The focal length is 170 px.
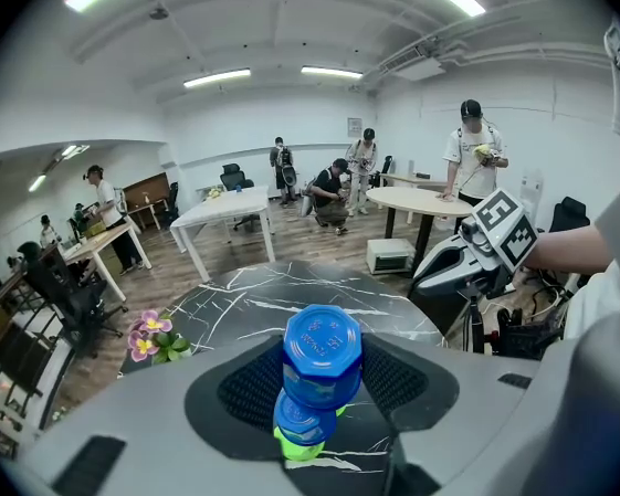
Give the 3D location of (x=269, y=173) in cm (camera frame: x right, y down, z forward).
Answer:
(-107.9, -194.3, 415.9)

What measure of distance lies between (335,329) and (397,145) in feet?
15.528

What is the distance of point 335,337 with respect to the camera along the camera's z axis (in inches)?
3.39

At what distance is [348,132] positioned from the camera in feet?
13.178

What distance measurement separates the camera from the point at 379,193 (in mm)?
1419

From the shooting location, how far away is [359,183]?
9.893 ft

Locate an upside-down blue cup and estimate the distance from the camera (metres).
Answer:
(323, 354), 0.080 metres

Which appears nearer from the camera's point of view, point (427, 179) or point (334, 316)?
point (334, 316)

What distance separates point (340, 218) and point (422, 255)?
55.91 inches

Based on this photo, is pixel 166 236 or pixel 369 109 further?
pixel 369 109

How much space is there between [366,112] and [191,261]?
5392 millimetres

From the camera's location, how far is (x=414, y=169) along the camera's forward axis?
3129 mm

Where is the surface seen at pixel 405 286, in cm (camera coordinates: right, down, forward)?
(89.2, 36.1, 140.6)

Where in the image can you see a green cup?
[297,450]

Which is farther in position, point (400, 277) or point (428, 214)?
point (400, 277)

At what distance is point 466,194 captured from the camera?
3.824 ft

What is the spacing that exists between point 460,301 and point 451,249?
0.756m

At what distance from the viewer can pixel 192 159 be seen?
355.6cm

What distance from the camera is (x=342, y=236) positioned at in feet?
7.908
